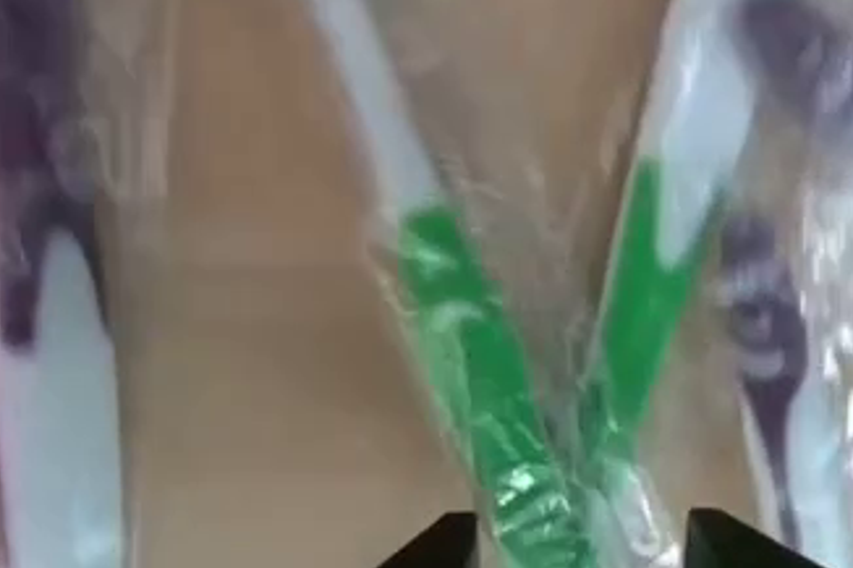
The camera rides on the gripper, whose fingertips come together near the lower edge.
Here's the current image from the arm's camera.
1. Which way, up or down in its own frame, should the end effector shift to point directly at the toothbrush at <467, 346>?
Move the gripper up.
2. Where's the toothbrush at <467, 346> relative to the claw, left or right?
My answer: left.
